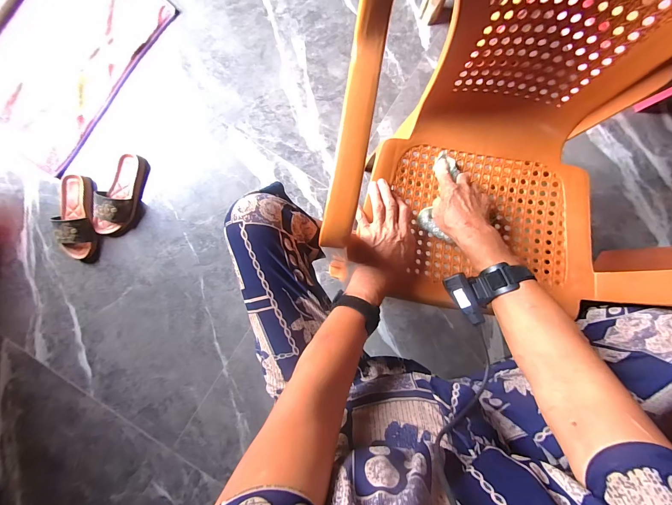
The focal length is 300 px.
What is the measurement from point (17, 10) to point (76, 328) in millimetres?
947

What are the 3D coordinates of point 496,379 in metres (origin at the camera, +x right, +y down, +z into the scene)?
(0.243, 0.192, 0.452)

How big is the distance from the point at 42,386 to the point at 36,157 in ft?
2.04

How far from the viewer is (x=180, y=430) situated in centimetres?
78.9

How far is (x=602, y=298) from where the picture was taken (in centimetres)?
44.7

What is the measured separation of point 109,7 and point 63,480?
1.31 meters

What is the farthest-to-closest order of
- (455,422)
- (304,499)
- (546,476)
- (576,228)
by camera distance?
(576,228) → (455,422) → (546,476) → (304,499)

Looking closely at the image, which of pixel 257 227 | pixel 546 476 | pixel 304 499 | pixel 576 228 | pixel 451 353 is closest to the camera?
pixel 304 499

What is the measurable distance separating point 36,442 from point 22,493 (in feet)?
0.44

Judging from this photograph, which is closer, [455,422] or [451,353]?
[455,422]

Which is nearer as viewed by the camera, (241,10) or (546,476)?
(546,476)

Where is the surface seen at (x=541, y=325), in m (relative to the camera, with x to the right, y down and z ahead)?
(0.222, 0.078, 0.321)

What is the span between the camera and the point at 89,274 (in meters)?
0.81

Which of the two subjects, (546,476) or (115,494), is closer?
(546,476)

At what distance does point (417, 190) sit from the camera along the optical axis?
1.653 feet

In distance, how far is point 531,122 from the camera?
0.47 metres

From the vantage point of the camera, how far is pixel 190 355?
31.15 inches

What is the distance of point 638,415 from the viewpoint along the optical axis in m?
0.25

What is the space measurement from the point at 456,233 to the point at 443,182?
91mm

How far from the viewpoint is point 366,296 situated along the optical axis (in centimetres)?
39.3

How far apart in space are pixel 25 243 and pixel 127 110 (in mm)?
443

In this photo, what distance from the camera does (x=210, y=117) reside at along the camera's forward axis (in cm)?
81.6

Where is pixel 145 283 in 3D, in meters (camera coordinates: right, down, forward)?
(-0.505, 0.082, 0.792)
